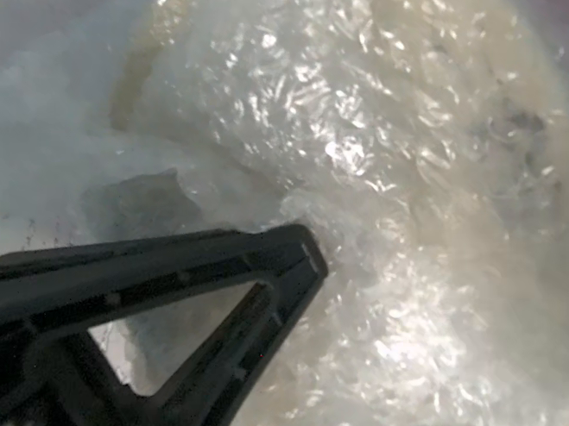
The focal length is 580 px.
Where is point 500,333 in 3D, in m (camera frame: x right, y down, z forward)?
(0.051, 0.026, 0.135)

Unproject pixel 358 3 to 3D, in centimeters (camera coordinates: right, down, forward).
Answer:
(1.8, -4.7, 13.4)

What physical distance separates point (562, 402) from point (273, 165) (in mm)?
87

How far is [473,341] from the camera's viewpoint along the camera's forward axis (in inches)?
5.42

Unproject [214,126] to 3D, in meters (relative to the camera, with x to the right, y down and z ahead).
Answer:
(-0.018, -0.022, 0.160)

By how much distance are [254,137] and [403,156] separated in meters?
0.041

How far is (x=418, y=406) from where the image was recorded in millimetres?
148

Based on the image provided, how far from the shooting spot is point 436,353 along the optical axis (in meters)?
0.143

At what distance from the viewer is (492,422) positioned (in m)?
0.140

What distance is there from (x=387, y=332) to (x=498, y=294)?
2.9 cm

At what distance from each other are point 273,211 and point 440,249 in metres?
0.043

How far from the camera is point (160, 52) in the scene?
0.170m

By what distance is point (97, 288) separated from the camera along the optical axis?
0.391ft

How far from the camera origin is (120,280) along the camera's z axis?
12.1 centimetres

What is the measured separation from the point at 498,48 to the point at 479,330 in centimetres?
6.1

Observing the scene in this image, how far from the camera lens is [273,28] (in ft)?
0.475

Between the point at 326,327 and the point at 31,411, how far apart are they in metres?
0.068

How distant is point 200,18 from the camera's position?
158mm
